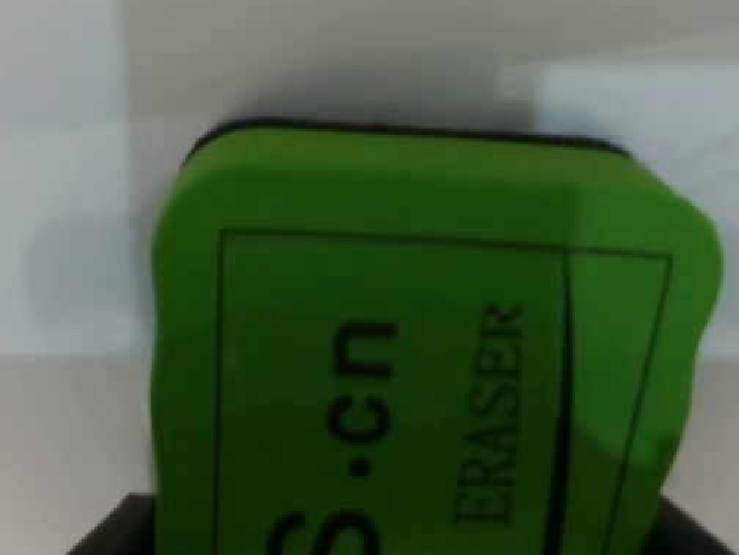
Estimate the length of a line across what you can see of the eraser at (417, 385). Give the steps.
Actual span: about 5.4 cm
Edges: (153, 383), (691, 389)
Apparent span = sqrt((691 - 153)^2 + (389 - 383)^2) = 538 px
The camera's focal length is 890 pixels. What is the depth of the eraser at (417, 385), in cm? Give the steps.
Distance = focal length * actual span / apparent span = 890 * 5.4 / 538 = 8.9 cm
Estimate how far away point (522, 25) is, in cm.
9.5
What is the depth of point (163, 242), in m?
0.083
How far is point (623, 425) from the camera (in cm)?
9.2
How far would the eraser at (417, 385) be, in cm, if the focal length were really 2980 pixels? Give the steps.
Distance = focal length * actual span / apparent span = 2980 * 5.4 / 538 = 29.9 cm
